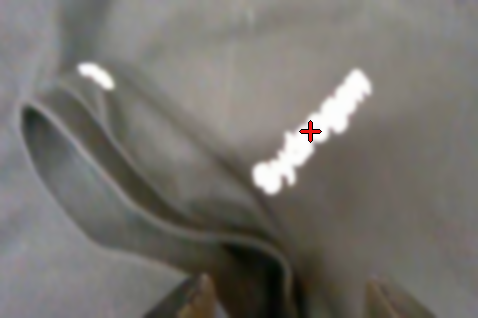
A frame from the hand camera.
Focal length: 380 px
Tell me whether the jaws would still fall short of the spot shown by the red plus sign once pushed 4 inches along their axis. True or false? false
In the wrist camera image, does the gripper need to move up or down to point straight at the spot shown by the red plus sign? Direction: up.
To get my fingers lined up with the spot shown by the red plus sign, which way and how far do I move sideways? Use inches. Just about 0.4 inches to the right.
